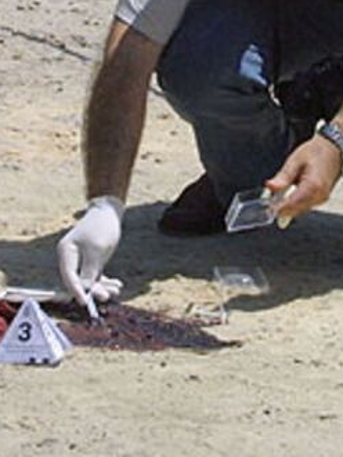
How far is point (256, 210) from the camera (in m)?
9.305
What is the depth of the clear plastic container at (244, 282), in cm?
961.3
